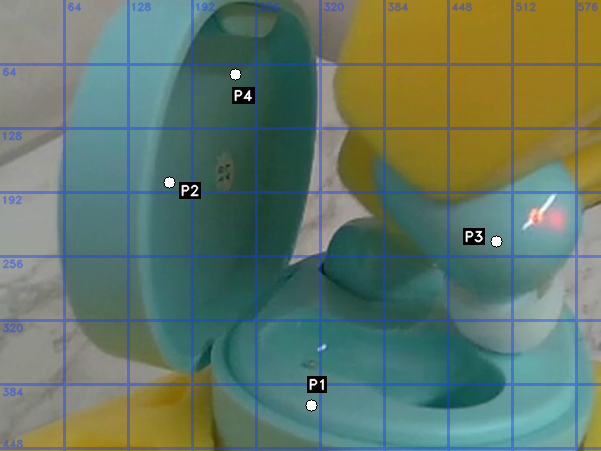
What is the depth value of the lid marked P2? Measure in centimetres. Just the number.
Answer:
8
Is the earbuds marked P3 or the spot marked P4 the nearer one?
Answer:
earbuds marked P3
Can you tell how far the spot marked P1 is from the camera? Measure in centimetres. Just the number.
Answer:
6
